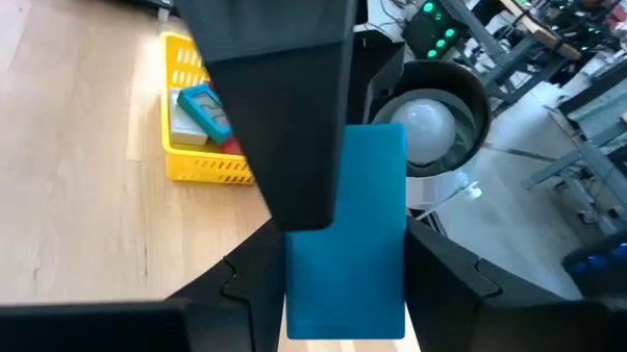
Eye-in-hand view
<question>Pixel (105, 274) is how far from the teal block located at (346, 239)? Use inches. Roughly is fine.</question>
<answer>About 8 inches.</answer>
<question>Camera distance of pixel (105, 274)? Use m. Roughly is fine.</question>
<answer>Approximately 0.23 metres.</answer>
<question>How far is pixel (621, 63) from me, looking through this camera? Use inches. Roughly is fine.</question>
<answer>Roughly 118 inches.</answer>
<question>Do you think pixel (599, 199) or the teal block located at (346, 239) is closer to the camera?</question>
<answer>The teal block located at (346, 239) is nearer the lens.</answer>
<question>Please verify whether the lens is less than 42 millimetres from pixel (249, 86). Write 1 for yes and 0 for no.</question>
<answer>0</answer>
